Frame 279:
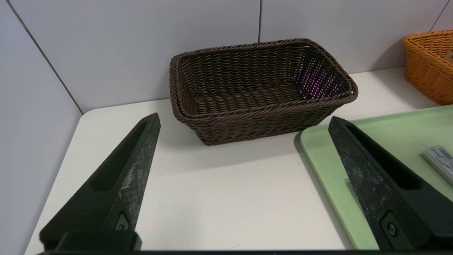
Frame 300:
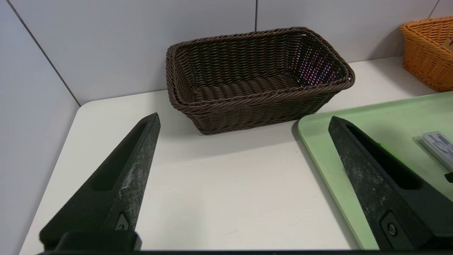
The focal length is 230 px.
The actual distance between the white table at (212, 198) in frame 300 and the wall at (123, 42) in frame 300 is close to 0.334 meters.
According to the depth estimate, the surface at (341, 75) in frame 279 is 0.388 meters from the camera.
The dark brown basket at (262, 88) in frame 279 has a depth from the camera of 0.515 meters.
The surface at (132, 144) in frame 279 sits 0.093 meters from the camera.
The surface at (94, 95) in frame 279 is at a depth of 0.487 meters.
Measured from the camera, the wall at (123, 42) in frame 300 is 0.432 meters away.
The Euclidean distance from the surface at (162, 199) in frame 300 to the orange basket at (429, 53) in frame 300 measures 0.572 meters.
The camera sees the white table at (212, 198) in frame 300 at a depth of 0.333 meters.
